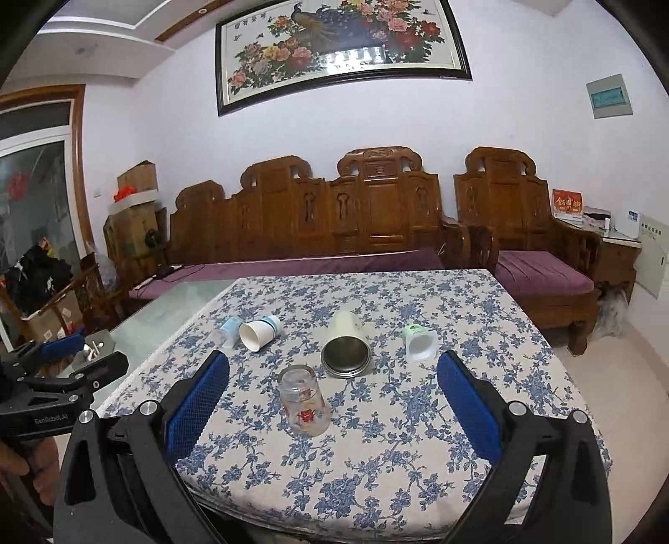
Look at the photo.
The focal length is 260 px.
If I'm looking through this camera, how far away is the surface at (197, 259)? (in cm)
187.6 cm.

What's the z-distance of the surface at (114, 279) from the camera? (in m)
1.463 m.

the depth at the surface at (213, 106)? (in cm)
151.5 cm.

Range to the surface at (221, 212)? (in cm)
176.4 cm.

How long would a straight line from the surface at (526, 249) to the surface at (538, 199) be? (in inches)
13.8 in.

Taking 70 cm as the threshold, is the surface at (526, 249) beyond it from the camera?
Yes.

